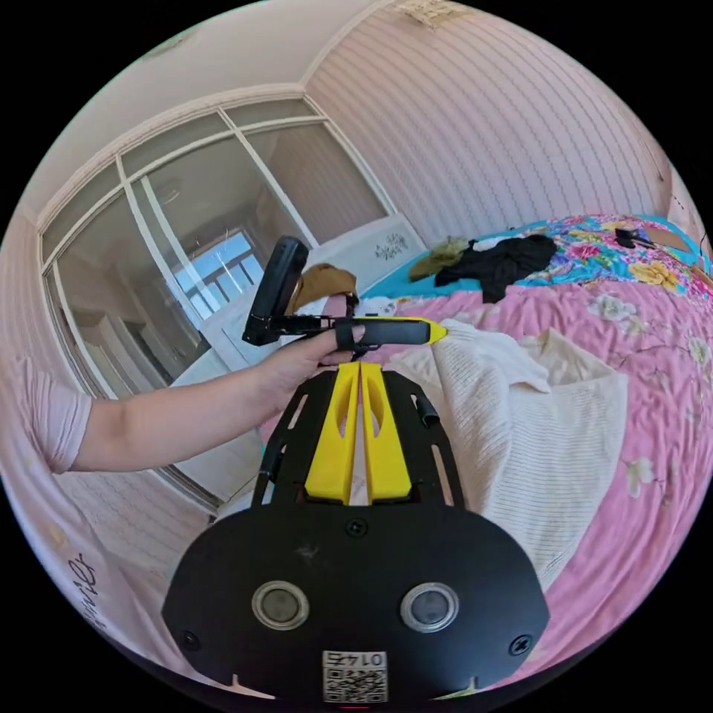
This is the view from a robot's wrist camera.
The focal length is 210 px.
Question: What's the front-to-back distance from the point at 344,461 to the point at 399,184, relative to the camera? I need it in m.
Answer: About 1.61 m further away.

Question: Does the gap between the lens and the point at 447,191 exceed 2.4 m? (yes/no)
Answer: no

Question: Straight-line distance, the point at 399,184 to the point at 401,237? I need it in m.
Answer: About 0.60 m apart.

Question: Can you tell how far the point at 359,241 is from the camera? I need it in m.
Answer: Somewhere near 1.76 m.

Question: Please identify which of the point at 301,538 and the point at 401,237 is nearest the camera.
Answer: The point at 301,538, I think.

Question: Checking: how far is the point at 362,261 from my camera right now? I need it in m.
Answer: The depth is 1.81 m.

